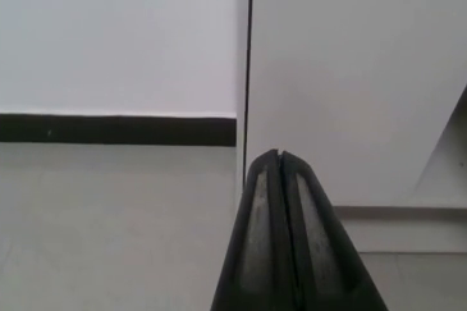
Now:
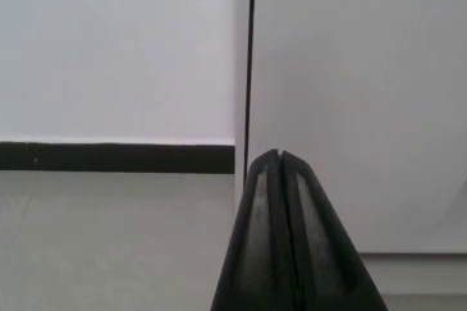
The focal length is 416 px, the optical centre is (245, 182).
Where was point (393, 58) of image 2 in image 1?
[376, 14]
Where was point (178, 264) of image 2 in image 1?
[184, 225]
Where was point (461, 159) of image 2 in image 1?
[438, 111]
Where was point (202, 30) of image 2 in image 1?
[208, 6]
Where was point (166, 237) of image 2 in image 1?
[173, 202]
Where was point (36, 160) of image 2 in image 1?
[51, 132]
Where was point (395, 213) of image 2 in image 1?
[382, 165]
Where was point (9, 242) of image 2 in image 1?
[26, 206]
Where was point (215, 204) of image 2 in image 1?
[218, 173]
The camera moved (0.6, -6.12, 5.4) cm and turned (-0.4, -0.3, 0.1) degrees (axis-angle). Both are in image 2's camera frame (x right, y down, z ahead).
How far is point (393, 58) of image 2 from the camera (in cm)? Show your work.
Same point in image 1: (376, 14)
Lens distortion: small
Corrected for the turn = (376, 14) rotated by (0.4, 0.3, -0.1) degrees = (378, 10)
Disparity in y = 10 - 58 = -48 px
Pixels from centre = 10 - 182 = -172 px
Depth = (focal length × move down - pixels from centre × move ahead) / disparity = (416 × (-6.12) - (-172) × 5.4) / (-48) = (-2545.92 - (-928.8)) / (-48) = -1617.12 / (-48) = 33.7 cm
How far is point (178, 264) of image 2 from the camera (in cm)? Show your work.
Same point in image 1: (184, 225)
Lens distortion: small
Corrected for the turn = (184, 225) rotated by (0.4, 0.3, -0.1) degrees = (186, 222)
Disparity in y = 222 - 264 = -42 px
Pixels from centre = 222 - 182 = 40 px
Depth = (focal length × move down - pixels from centre × move ahead) / disparity = (416 × (-6.12) - 40 × 5.4) / (-42) = (-2545.92 - 216) / (-42) = -2761.92 / (-42) = 65.8 cm
